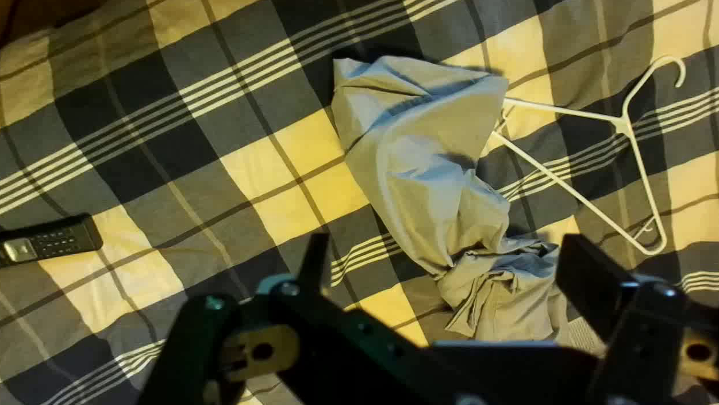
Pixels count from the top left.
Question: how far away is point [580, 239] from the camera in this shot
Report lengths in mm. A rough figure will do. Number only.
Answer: 148

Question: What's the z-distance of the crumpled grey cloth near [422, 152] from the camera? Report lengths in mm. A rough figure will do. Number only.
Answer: 553

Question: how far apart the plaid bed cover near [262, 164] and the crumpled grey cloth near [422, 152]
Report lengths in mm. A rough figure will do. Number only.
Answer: 220

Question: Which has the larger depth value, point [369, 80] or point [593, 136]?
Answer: point [593, 136]

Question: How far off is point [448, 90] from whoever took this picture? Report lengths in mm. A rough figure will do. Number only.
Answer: 548

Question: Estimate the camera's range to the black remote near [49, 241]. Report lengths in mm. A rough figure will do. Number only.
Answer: 587

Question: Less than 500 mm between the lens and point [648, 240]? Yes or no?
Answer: no

